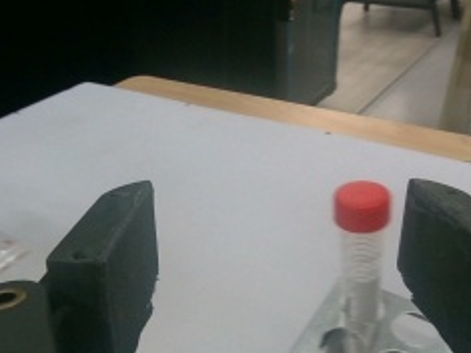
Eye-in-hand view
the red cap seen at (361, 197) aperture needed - 1.9 cm
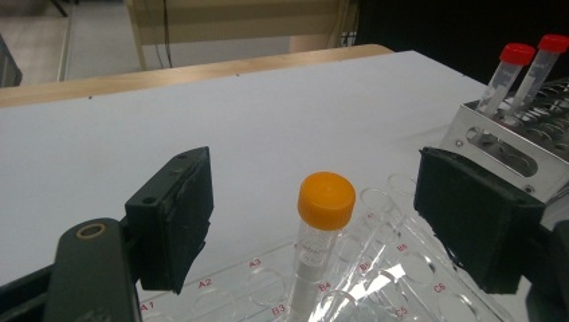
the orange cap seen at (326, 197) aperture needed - 2.0 cm
